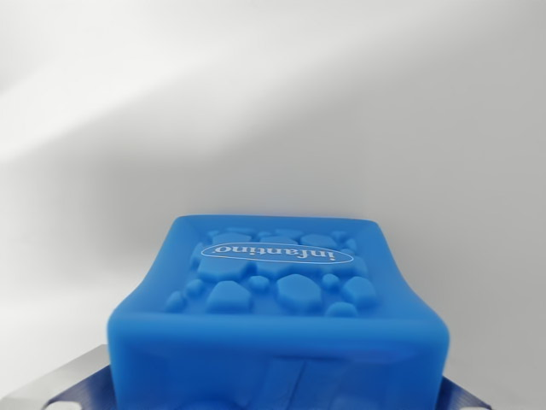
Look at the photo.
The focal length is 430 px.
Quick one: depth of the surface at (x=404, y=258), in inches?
5.0
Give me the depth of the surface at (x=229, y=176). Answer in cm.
11.9
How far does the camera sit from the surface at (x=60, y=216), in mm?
123
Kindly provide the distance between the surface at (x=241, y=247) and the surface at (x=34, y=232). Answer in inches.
2.7
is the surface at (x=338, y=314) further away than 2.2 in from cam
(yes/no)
Yes
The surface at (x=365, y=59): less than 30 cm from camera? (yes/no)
Yes
